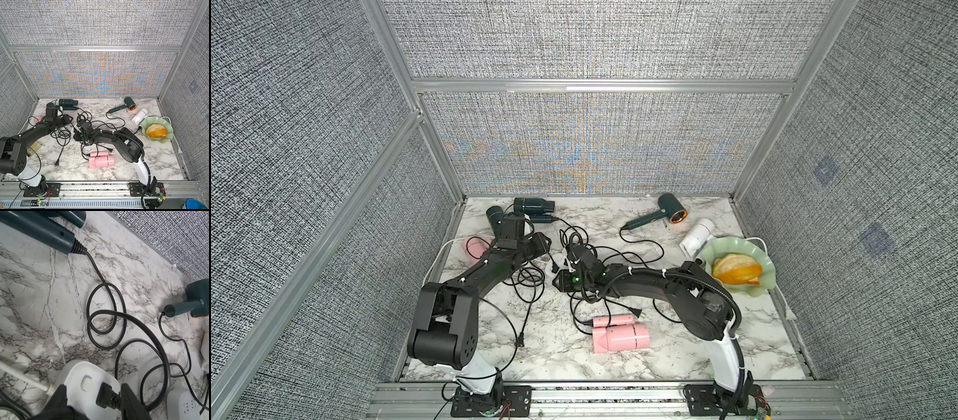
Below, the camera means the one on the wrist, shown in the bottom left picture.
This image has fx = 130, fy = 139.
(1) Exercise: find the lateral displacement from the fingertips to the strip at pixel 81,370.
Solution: Left 1.1 centimeters
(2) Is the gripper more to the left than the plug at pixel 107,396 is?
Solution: Yes
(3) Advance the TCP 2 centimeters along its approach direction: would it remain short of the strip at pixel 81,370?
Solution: Yes
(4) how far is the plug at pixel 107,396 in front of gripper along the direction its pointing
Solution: 2.7 centimeters
